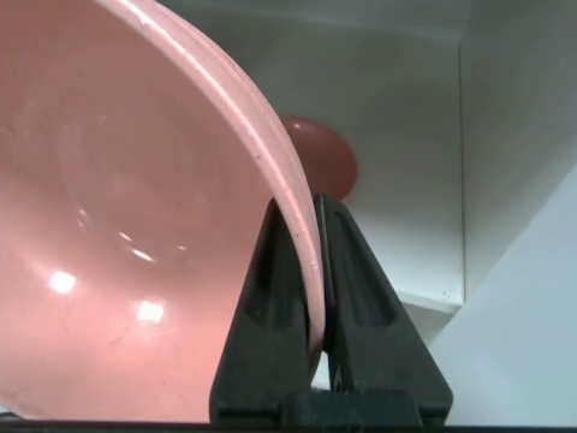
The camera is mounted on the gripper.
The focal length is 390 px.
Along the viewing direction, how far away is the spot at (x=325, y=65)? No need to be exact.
~61 cm
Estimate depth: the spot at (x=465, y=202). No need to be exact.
~40 cm
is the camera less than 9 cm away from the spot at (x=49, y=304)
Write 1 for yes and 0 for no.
0
